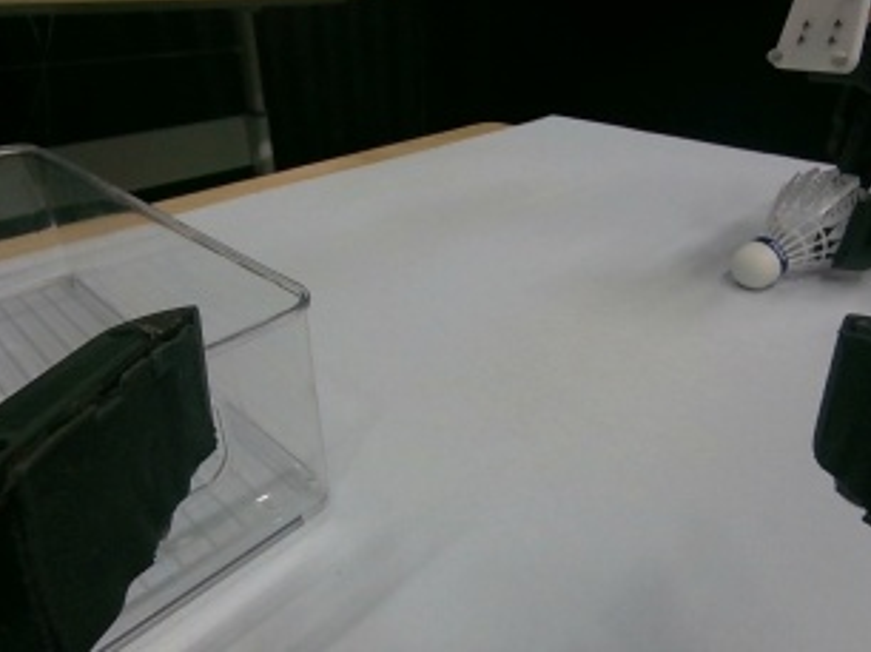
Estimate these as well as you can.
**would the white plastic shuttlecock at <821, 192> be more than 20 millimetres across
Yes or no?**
Yes

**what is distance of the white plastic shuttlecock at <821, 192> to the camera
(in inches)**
13.8 inches from the camera.

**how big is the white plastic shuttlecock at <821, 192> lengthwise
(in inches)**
Approximately 3.2 inches.

